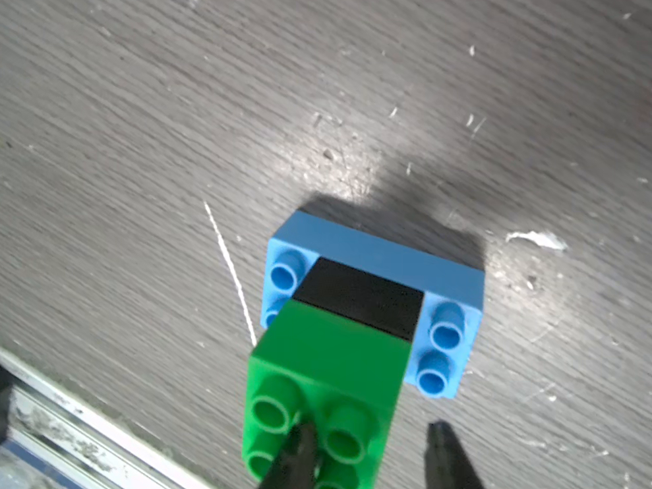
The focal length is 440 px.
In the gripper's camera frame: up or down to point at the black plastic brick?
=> Up in the wrist-cam view.
